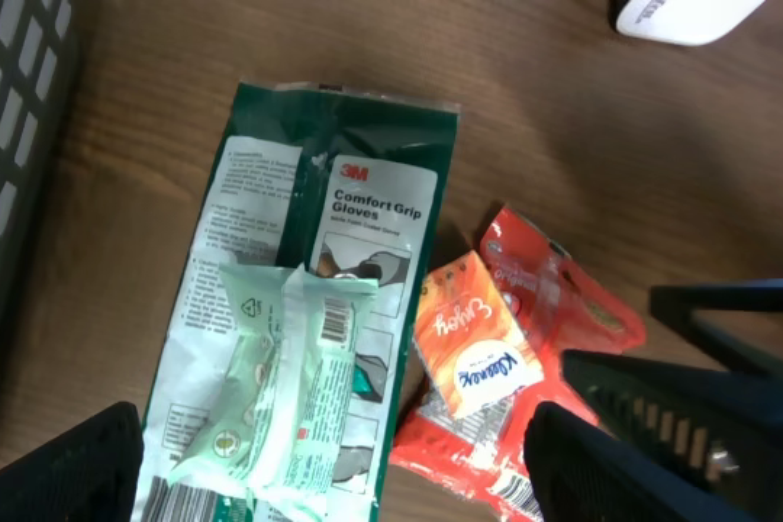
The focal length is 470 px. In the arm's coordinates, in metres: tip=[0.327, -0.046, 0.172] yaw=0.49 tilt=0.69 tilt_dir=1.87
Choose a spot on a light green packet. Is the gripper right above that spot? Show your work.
Light green packet: at (263, 450)
Going straight down, the gripper lands at: (283, 393)
Offset right in the image ~ -0.008 m
Offset up in the image ~ -0.025 m
Image right, in the arm's axes = (cos(yaw), sin(yaw)) = (cos(0.49), sin(0.49)) = (0.882, 0.471)
Image up, in the arm's axes = (-sin(yaw), cos(yaw)) = (-0.471, 0.882)
Move = offset right * image right + offset up * image up = -0.008 * (0.882, 0.471) + (-0.025) * (-0.471, 0.882) = (0.005, -0.026) m
Target = tip + move = (0.327, -0.046) + (0.005, -0.026) = (0.332, -0.072) m
Distance to move = sqrt(0.005**2 + (-0.026)**2) = 0.026 m
Lined up (within 0.02 m)? 0.026 >= 0.02, so no
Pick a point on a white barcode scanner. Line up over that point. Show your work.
White barcode scanner: at (685, 22)
Going straight down, the gripper lands at: (283, 393)
Offset right in the image ~ 0.278 m
Offset up in the image ~ 0.255 m
Image right, in the arm's axes = (cos(yaw), sin(yaw)) = (cos(0.49), sin(0.49)) = (0.882, 0.471)
Image up, in the arm's axes = (-sin(yaw), cos(yaw)) = (-0.471, 0.882)
Move = offset right * image right + offset up * image up = 0.278 * (0.882, 0.471) + 0.255 * (-0.471, 0.882) = (0.125, 0.356) m
Target = tip + move = (0.327, -0.046) + (0.125, 0.356) = (0.452, 0.310) m
Distance to move = sqrt(0.125**2 + 0.356**2) = 0.377 m
Lined up before moving (within 0.02 m)? 0.377 >= 0.02, so no
